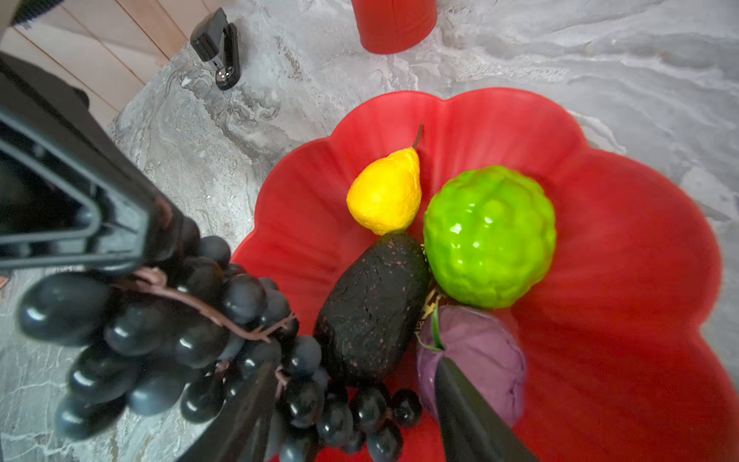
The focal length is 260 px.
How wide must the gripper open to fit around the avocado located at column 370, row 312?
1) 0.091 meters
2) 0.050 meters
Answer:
2
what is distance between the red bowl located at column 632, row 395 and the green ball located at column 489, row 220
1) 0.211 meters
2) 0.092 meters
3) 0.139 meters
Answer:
2
